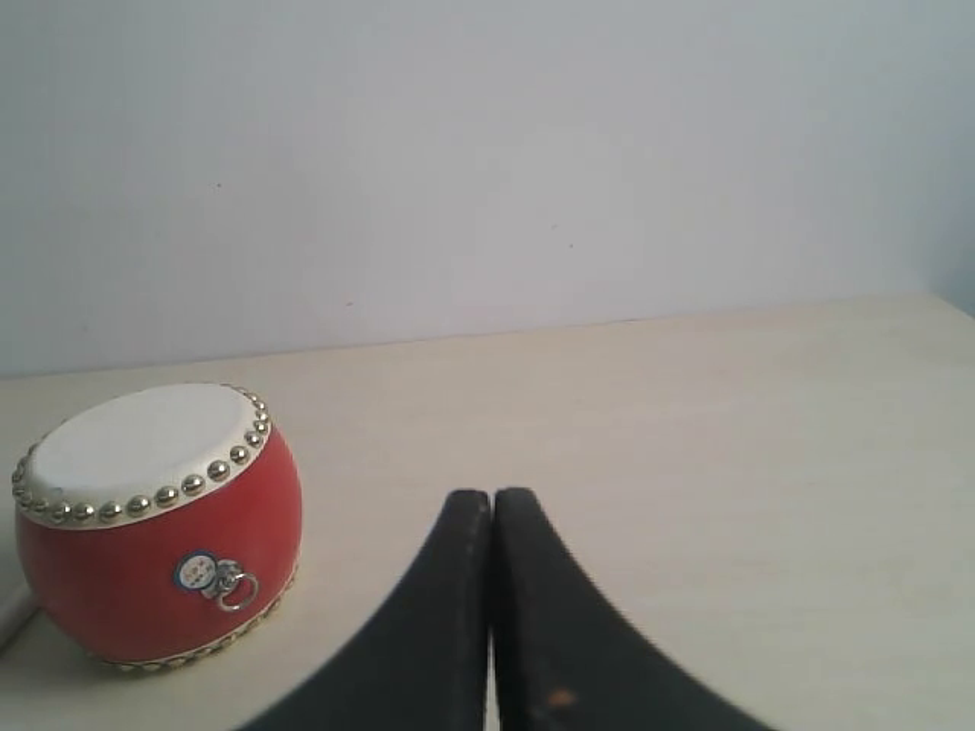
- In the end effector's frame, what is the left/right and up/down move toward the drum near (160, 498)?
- left: 14 centimetres, then down: 11 centimetres
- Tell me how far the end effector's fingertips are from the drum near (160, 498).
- approximately 27 centimetres
